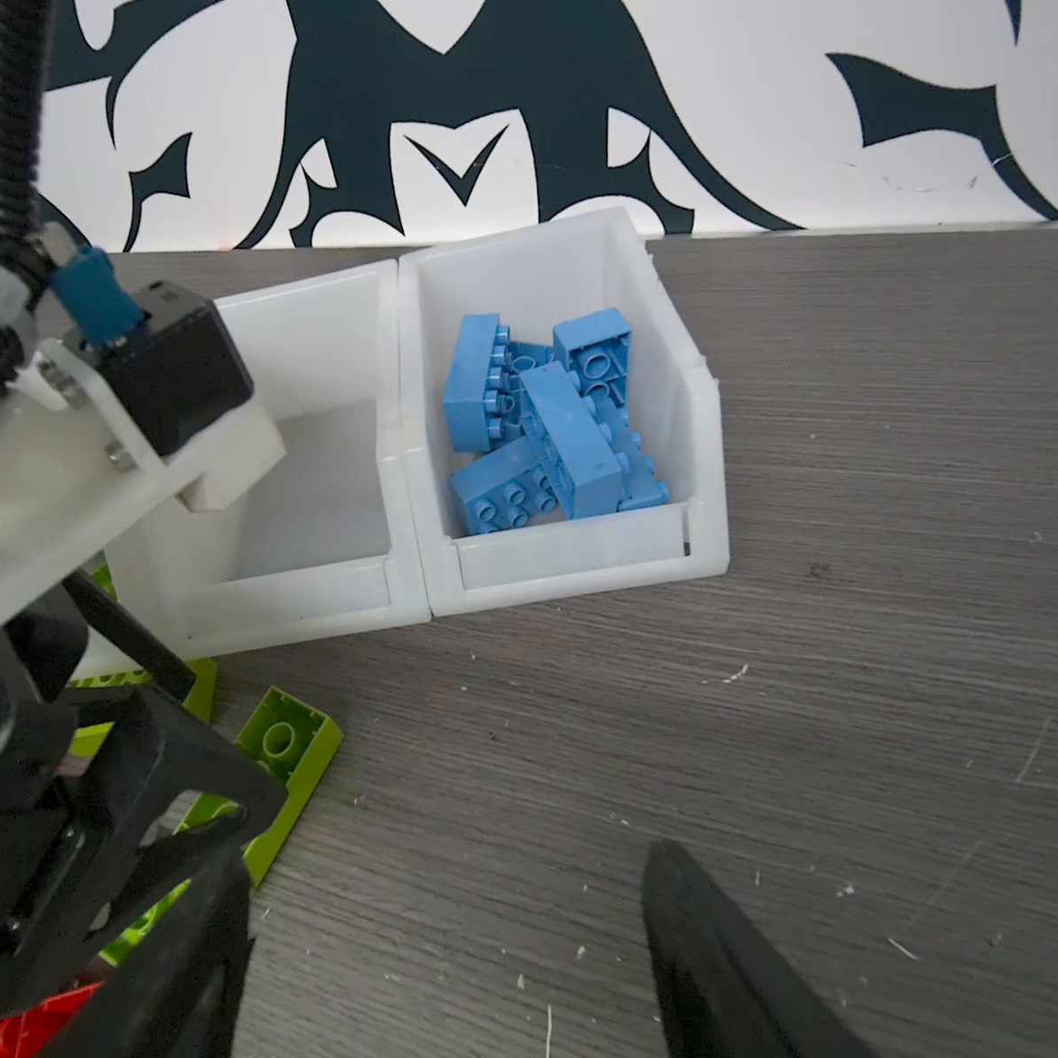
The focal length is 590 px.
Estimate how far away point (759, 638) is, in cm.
24.3
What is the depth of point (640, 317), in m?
0.266
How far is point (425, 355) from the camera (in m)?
0.267
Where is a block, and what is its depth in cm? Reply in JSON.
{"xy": [473, 391], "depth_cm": 27.0}
